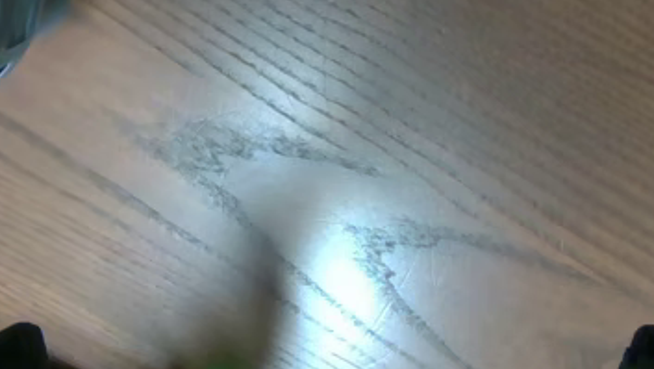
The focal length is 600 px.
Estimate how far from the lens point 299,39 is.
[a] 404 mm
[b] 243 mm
b
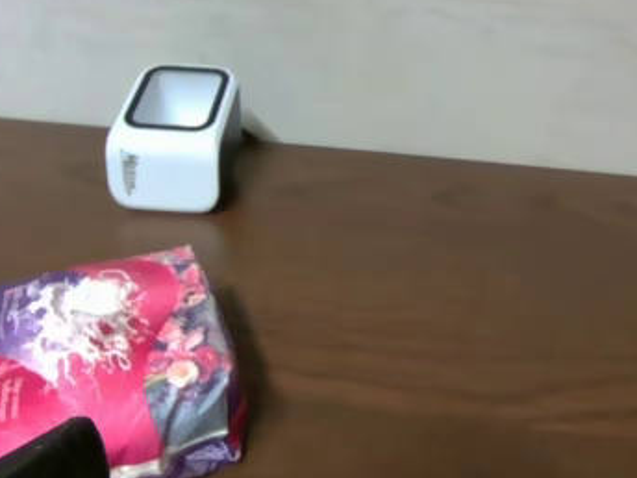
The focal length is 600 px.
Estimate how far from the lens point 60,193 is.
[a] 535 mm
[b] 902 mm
a
